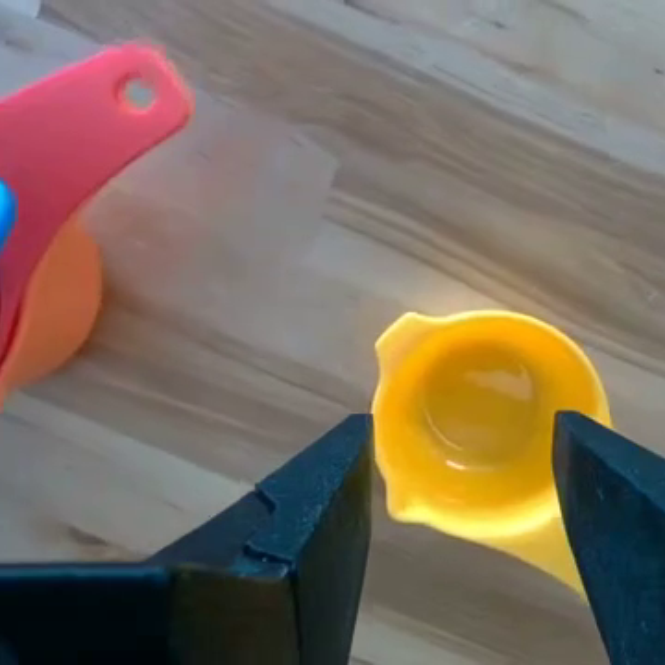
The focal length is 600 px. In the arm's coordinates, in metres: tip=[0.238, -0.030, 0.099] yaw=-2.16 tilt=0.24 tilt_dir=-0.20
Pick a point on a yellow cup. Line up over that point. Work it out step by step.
Yellow cup: at (483, 370)
Spot straight below the gripper: (471, 346)
Error right in the image: about 0.004 m
Error up in the image: about -0.009 m
Image right, in the arm's axes = (cos(yaw), sin(yaw)) = (cos(-2.16), sin(-2.16)) = (-0.556, -0.831)
Image up, in the arm's axes = (-sin(yaw), cos(yaw)) = (0.831, -0.556)
Move = error right * image right + error up * image up = 0.004 * (-0.556, -0.831) + (-0.009) * (0.831, -0.556) = (-0.010, 0.002) m
Goal = tip + move = (0.238, -0.030) + (-0.010, 0.002) = (0.228, -0.028) m
Distance to move = sqrt((-0.010)^2 + 0.002^2) = 0.010 m
Already lined up (within 0.02 m)? 0.010 < 0.02, so yes
